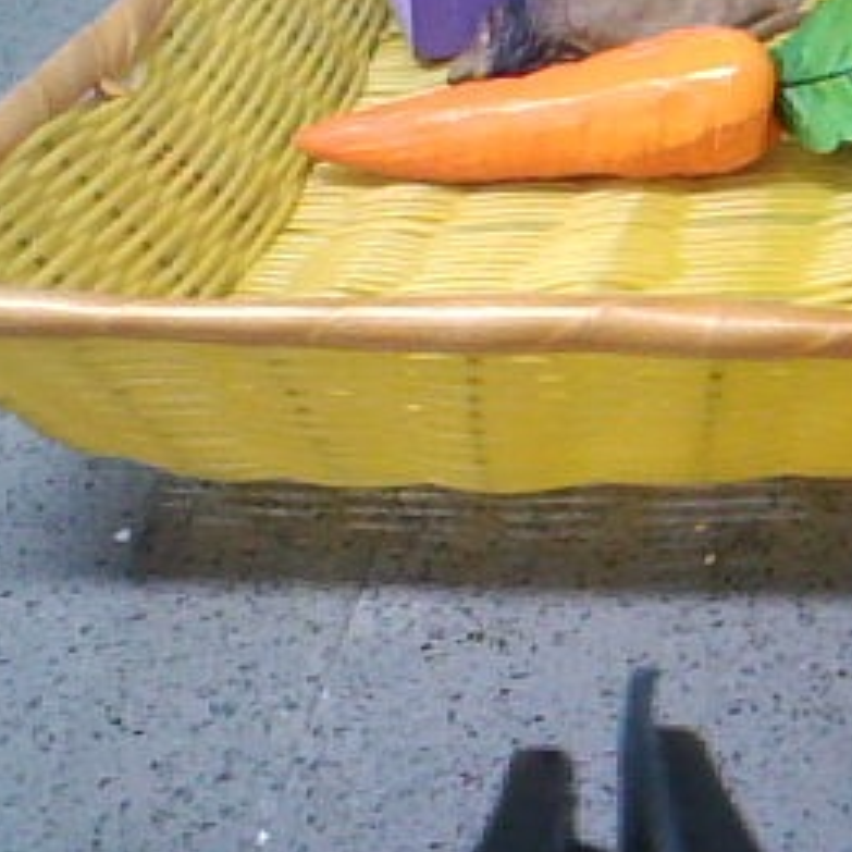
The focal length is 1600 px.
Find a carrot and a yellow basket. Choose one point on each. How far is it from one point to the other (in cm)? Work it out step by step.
Carrot: pixel (680, 102), depth ≈ 44.0 cm
Yellow basket: pixel (122, 259), depth ≈ 40.0 cm
Difference across the image ≈ 14.9 cm
Depth difference = 44.0 − 40.0 = 4.0 cm
Total distance = √(difference across the image² + depth difference²) = √(14.9² + 4.0²) = 15.4 cm
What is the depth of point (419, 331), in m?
0.288
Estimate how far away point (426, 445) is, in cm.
32.7
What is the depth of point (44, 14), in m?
0.629
